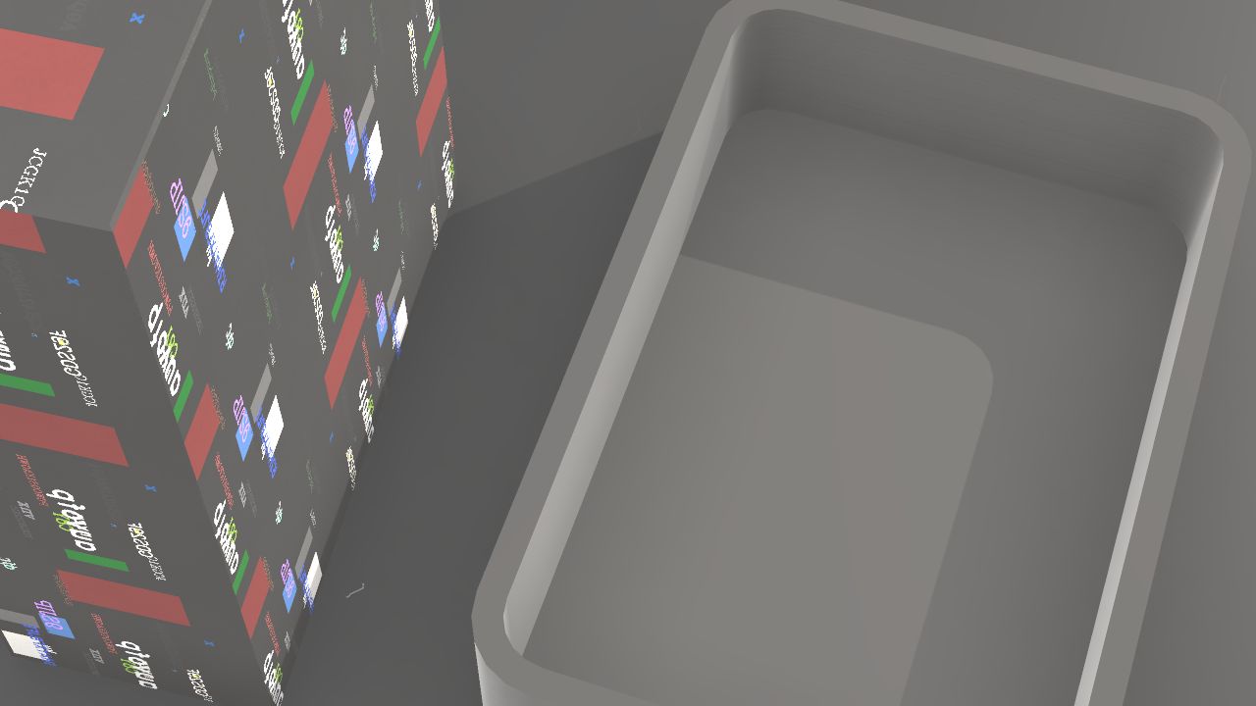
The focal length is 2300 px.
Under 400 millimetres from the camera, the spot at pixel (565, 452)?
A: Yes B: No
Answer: B
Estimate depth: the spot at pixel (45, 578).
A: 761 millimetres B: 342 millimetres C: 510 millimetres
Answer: C
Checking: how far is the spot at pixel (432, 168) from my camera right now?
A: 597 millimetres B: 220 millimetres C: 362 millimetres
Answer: A
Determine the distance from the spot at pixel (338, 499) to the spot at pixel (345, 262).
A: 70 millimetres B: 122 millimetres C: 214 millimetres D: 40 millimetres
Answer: A
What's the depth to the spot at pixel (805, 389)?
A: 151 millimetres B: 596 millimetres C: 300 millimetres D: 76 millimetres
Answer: B
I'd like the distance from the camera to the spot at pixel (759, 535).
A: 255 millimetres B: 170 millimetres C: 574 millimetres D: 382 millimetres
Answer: C
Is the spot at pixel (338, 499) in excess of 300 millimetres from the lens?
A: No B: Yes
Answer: B
